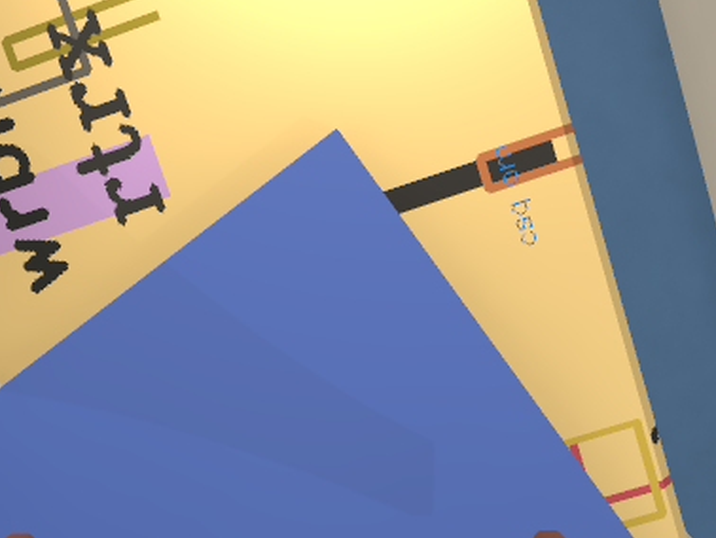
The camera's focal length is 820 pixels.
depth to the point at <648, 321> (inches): 42
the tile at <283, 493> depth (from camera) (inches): 6
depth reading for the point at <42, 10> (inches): 6
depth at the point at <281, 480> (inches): 6
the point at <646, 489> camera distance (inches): 6
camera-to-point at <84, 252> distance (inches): 6
